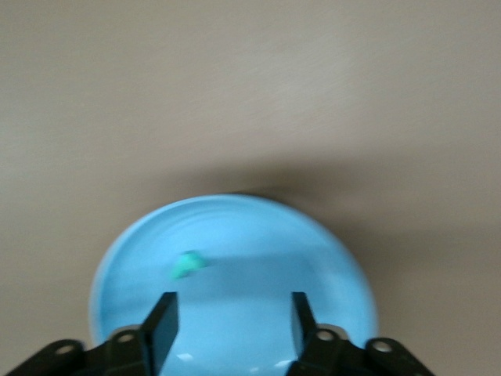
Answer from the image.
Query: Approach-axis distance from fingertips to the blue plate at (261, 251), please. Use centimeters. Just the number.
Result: 5.3
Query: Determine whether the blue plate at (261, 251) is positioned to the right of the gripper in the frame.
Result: yes
